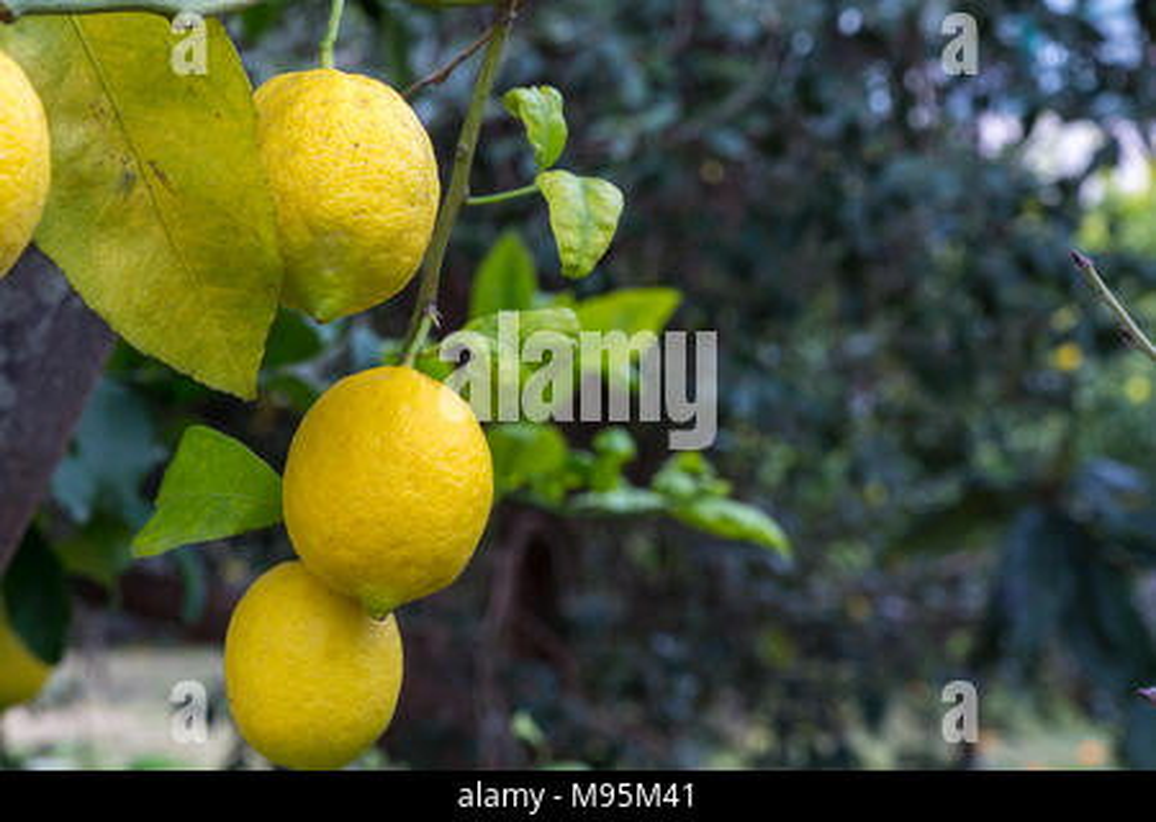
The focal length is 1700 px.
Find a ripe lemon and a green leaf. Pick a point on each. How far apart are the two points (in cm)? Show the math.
Ripe lemon: pixel (345, 188), depth ~ 52.8 cm
Green leaf: pixel (209, 494), depth ~ 57.1 cm
Offset across the image ~ 11.0 cm
Depth offset = 57.1 - 52.8 = 4.3 cm
Total distance = sqrt(offset across the image**2 + depth offset**2) = sqrt(11.0**2 + 4.3**2) = 11.8 cm
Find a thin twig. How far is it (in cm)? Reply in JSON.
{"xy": [450, 65], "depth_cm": 55.8}
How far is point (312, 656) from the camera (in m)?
0.57
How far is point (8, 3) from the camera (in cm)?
47.5
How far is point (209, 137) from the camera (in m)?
0.52
